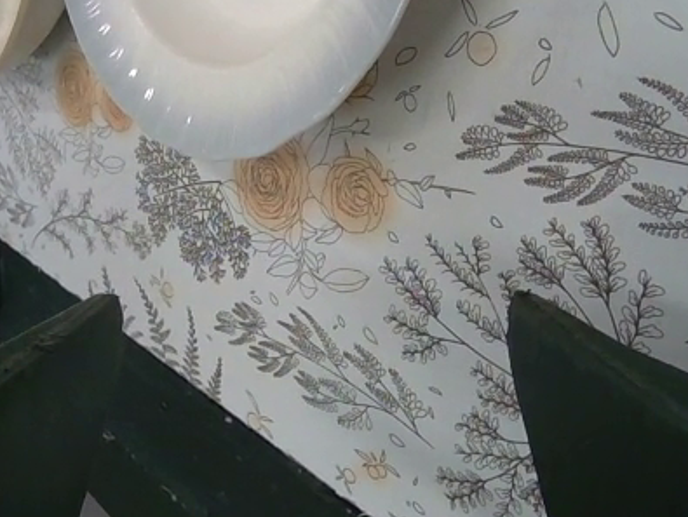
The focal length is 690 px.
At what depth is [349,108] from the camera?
222 millimetres

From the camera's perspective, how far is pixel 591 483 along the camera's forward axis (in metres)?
0.105

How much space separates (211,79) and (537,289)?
0.392 feet

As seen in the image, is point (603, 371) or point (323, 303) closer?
point (603, 371)

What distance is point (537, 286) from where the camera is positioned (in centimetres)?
19.1

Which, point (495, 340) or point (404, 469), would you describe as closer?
point (495, 340)

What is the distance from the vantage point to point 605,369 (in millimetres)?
101

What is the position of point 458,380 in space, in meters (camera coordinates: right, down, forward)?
(0.035, 0.037, 0.215)

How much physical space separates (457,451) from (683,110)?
0.400 feet

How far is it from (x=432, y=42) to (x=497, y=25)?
0.021 m

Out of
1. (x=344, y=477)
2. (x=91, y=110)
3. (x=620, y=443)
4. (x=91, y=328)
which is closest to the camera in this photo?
(x=620, y=443)

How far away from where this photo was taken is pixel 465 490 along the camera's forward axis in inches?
8.70

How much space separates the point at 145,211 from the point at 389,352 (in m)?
0.145

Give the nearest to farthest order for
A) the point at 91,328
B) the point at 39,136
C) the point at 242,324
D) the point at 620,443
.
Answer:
the point at 620,443 → the point at 91,328 → the point at 242,324 → the point at 39,136

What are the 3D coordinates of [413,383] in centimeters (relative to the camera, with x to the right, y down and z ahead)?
(2.3, 4.1, 22.7)

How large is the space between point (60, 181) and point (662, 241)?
305 mm

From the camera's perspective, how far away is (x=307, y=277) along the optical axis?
0.820 ft

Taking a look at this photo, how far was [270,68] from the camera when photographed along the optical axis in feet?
0.649

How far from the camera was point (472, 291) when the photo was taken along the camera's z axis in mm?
205

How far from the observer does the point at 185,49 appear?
0.750ft

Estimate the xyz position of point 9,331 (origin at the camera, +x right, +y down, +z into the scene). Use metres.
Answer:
(-0.225, 0.049, 0.455)

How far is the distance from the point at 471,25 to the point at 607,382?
0.121 m

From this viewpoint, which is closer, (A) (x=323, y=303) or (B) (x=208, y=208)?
(A) (x=323, y=303)
